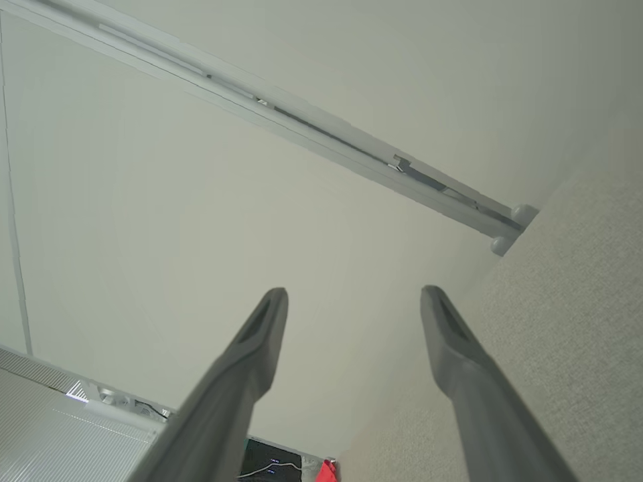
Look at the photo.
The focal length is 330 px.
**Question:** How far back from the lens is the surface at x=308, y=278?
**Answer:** 29.9in.

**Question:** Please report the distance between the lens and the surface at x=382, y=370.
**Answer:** 33.3in.

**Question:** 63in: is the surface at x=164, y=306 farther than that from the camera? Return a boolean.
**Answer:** False

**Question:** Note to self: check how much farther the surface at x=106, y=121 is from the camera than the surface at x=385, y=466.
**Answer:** 11.4in.

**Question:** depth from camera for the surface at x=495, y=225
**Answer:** 24.8in.

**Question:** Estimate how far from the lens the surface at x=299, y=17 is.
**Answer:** 21.6in.

